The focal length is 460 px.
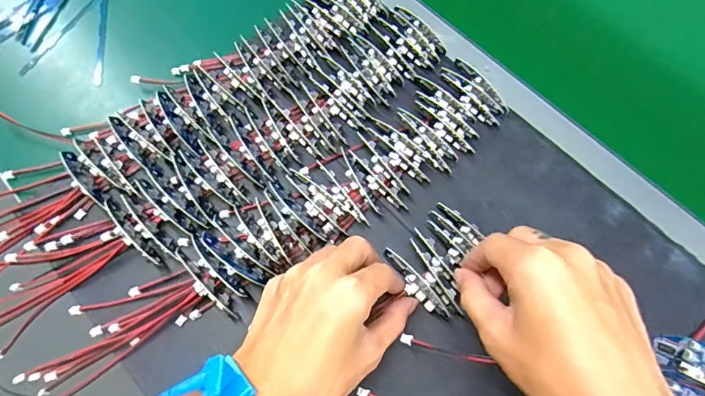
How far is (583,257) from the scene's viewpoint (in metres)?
0.240

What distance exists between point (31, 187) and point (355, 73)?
28.3 cm

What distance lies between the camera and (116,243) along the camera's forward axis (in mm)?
352

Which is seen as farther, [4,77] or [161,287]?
[4,77]

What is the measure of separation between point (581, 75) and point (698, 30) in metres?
0.285

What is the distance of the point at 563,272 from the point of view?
8.75 inches

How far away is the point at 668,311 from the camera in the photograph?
1.135ft

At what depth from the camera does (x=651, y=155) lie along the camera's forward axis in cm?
118.0

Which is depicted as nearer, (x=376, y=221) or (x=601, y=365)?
(x=601, y=365)

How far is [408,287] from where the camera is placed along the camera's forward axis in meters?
0.329

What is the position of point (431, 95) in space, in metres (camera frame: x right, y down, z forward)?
(0.067, -0.087, 0.386)

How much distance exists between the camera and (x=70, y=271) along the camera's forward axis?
1.137 feet

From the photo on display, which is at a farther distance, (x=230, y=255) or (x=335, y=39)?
(x=335, y=39)

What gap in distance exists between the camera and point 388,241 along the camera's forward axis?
35.9 cm

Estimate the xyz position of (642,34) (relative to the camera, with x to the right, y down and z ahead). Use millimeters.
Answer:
(755, -425, 1190)

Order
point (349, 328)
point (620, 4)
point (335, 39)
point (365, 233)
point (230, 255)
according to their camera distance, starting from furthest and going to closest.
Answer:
point (620, 4)
point (335, 39)
point (365, 233)
point (230, 255)
point (349, 328)

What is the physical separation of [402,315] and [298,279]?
8.0 cm

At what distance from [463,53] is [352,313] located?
0.936ft

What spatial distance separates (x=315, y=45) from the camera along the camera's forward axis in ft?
1.355

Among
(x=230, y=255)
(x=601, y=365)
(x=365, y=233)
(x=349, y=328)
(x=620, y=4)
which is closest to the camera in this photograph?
(x=601, y=365)

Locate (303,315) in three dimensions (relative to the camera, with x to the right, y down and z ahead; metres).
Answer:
(-0.028, 0.067, 0.261)

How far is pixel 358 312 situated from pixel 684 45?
1257mm

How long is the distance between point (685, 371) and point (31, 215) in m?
0.461
